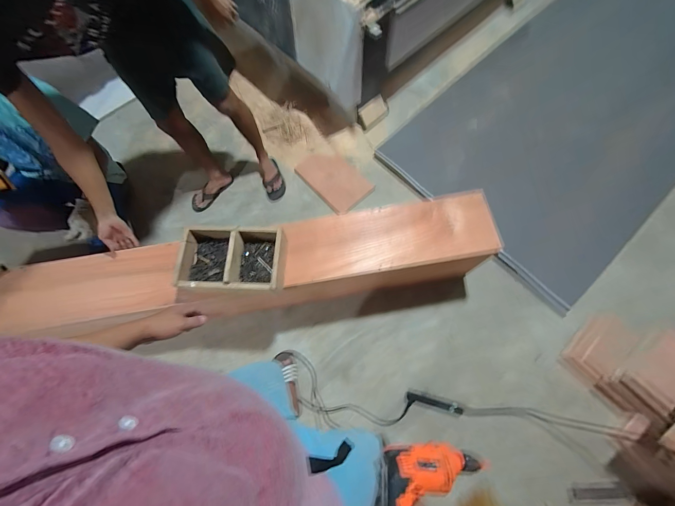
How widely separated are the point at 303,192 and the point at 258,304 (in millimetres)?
693

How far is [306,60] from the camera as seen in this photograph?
5.117 feet

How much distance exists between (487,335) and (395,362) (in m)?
0.45

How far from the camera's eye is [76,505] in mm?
147

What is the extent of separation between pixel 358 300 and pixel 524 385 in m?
0.80

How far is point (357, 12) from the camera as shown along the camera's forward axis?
1223 millimetres

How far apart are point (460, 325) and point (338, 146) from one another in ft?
3.89

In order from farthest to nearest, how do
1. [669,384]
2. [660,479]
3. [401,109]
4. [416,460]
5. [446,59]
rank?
[446,59], [401,109], [669,384], [660,479], [416,460]

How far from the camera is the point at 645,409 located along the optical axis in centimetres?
114.3

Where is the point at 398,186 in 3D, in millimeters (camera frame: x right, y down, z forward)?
(342, -371, 1607)

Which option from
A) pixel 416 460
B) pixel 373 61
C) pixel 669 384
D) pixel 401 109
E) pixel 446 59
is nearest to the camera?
pixel 416 460

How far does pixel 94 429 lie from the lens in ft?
0.59

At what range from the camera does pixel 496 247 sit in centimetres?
105.7

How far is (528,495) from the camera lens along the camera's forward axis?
1.17 metres

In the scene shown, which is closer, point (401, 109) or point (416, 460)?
point (416, 460)

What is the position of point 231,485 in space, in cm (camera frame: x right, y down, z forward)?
(-8.2, 18.0, 22.3)

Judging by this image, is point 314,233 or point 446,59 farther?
point 446,59

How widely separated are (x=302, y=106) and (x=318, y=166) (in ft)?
1.37

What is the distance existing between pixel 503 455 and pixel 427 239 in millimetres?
974

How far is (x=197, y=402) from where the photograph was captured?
0.27 metres

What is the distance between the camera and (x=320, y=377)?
50.97 inches

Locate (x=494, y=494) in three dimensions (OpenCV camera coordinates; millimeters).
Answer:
(635, 978, 1165)

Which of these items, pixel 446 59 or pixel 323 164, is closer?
pixel 323 164
